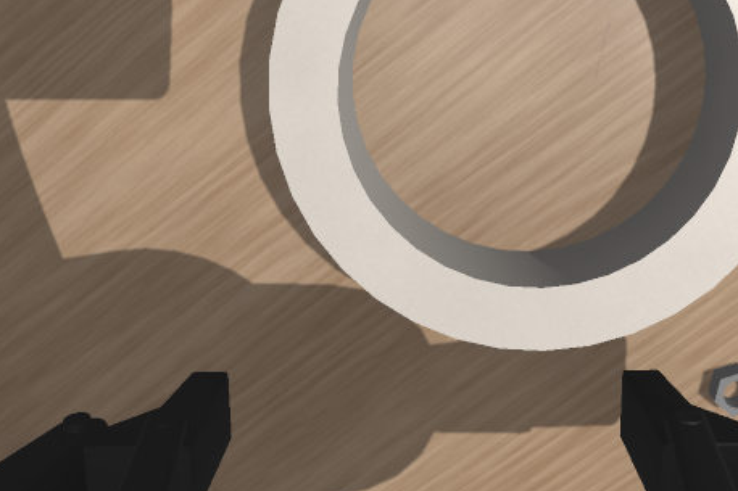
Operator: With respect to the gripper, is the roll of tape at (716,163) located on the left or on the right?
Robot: right
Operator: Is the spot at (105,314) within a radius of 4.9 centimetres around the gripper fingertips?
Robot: No
